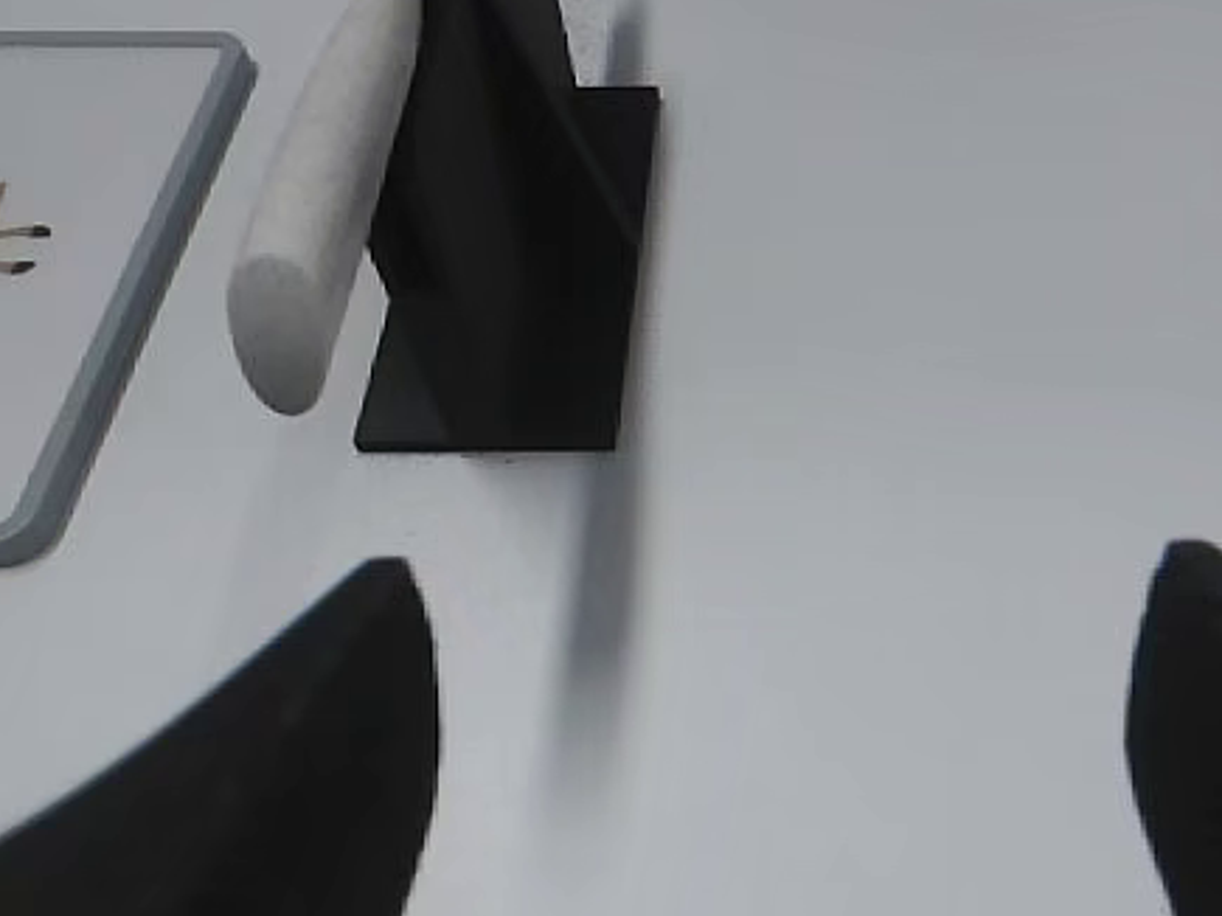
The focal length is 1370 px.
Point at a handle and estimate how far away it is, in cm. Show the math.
Location: (324, 203)
Endpoints: (274, 154), (381, 186)
Apparent size = sqrt((381 - 274)^2 + (186 - 154)^2) = 112 px
Physical size: about 2.3 cm
Depth = focal length * physical size / apparent size = 1370 * 2.3 / 112 = 28.1 cm
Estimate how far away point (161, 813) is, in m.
0.078
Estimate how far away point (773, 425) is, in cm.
41.1
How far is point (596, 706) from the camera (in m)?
0.361
